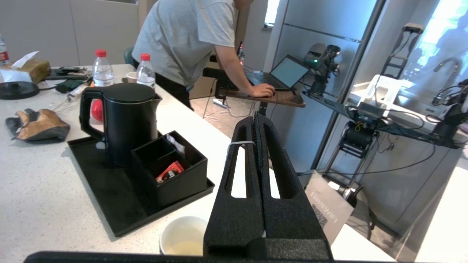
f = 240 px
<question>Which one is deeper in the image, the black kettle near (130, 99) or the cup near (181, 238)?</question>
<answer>the black kettle</answer>
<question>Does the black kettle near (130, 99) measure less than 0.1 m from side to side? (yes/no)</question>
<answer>no</answer>
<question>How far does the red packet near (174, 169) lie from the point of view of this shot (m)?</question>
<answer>approximately 0.550 m</answer>
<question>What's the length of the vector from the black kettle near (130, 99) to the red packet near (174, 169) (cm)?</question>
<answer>approximately 19.2 cm</answer>
